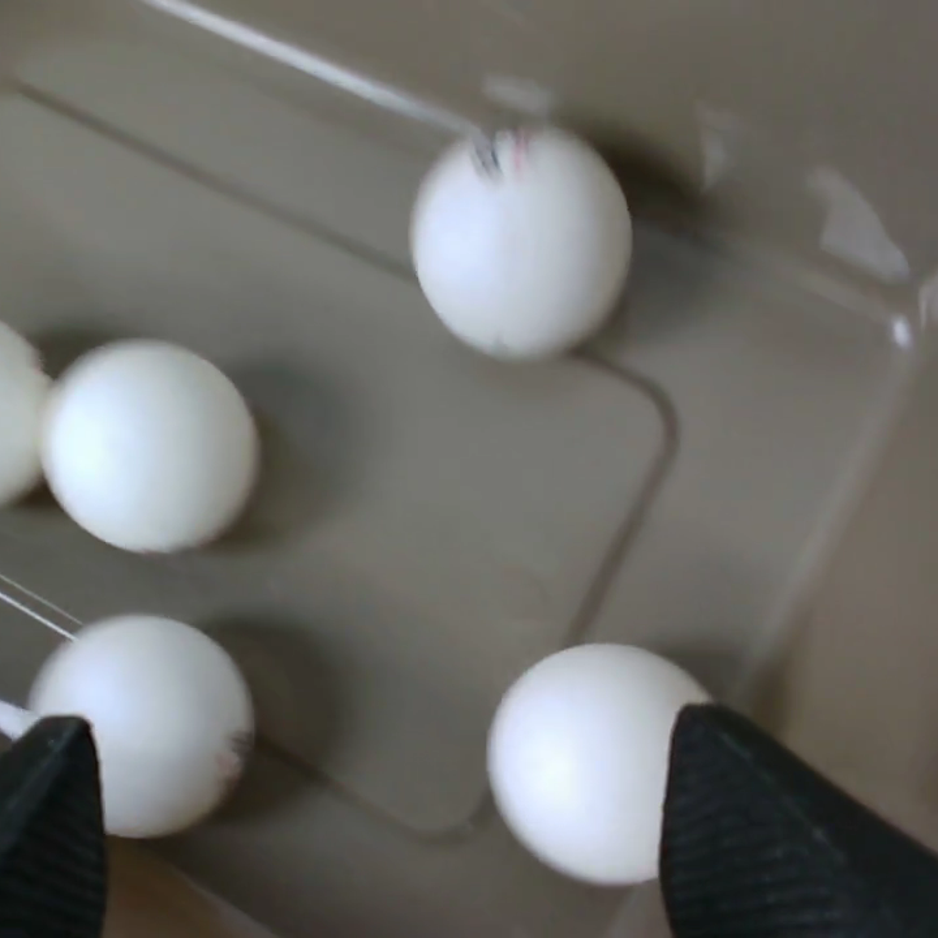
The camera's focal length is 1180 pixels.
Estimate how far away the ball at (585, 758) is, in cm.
18.8
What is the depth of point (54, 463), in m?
0.216
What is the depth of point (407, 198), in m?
0.245
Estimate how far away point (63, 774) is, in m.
0.105
